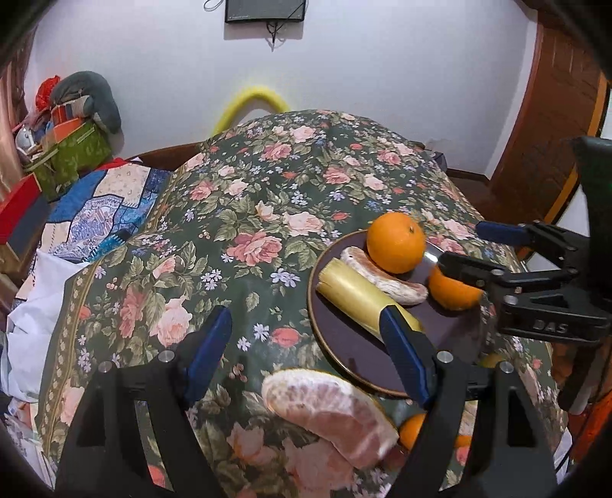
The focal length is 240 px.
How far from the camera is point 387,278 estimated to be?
0.221 m

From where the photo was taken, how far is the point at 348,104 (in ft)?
4.026

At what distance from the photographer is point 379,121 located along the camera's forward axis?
1.338 meters

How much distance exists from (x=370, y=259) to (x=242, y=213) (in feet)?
0.546

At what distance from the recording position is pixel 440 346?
0.192 metres

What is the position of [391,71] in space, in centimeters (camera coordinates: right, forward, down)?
(51.3, 106.7, -106.5)

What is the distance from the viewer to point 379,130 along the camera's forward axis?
547 millimetres

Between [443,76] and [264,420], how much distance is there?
1851mm

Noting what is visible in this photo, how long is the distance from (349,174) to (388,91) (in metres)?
1.227

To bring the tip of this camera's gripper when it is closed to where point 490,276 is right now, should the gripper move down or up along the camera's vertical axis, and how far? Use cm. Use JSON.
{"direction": "up", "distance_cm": 1.8}

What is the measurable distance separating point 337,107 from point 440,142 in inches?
35.75

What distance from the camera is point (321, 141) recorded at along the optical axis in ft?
1.444

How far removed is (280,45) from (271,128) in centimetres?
89.4

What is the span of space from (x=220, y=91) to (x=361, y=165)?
108.8cm

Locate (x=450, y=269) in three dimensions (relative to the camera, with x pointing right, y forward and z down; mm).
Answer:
(98, 138, 15)

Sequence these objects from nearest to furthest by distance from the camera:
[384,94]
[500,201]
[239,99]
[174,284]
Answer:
[174,284] < [239,99] < [384,94] < [500,201]

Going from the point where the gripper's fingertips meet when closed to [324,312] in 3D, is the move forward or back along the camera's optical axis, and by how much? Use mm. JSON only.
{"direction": "forward", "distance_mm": 73}

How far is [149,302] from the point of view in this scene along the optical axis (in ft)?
0.593

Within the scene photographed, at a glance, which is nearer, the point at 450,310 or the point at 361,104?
the point at 450,310

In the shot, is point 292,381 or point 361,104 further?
point 361,104

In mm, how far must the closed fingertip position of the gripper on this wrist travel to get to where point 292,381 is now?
67

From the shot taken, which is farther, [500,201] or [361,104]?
[500,201]

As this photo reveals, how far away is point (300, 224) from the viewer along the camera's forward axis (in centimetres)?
30.3

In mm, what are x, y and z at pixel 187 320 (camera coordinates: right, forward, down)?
(-102, 177, 62)

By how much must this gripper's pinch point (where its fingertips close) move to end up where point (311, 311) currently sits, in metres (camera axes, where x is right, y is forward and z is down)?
(0.005, 0.066, 0.020)

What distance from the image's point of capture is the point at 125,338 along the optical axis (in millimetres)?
168

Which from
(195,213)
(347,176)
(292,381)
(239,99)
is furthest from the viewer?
(239,99)
